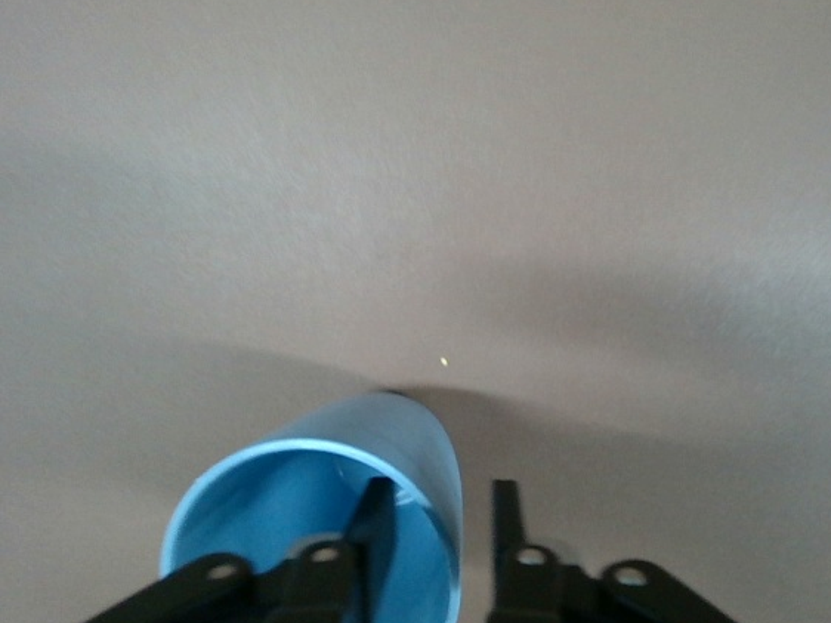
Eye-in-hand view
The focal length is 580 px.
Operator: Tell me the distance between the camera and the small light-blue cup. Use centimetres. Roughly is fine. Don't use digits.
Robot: Twenty centimetres.
